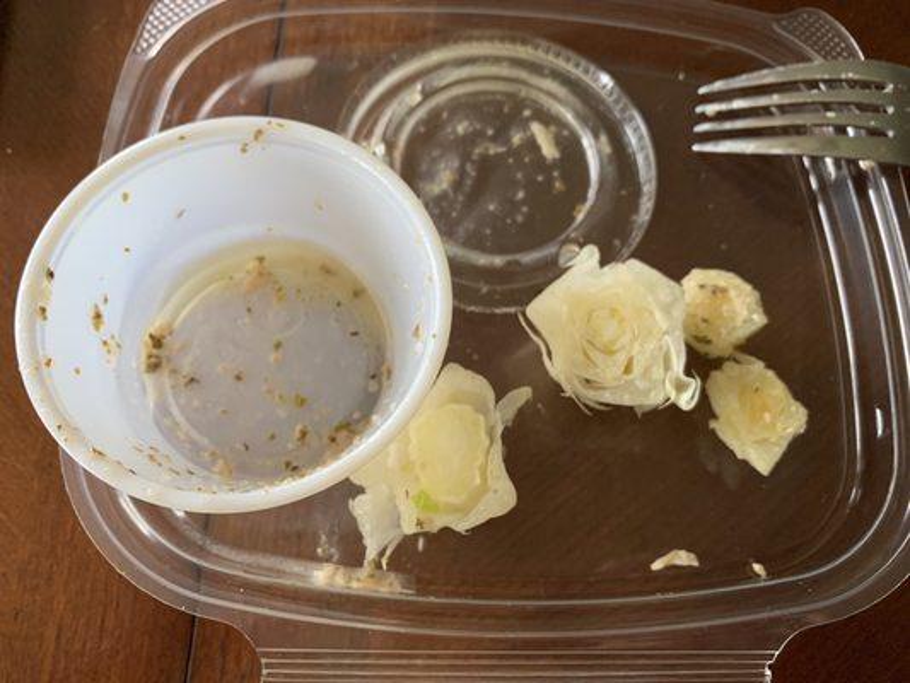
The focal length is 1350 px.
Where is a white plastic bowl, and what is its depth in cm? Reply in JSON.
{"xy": [180, 233], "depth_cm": 26.7}
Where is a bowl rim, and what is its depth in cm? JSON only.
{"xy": [284, 485], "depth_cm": 23.4}
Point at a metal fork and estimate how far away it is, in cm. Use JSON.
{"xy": [813, 110], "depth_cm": 30.3}
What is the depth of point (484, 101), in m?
0.307
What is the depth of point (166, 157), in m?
0.248
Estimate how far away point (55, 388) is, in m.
0.237
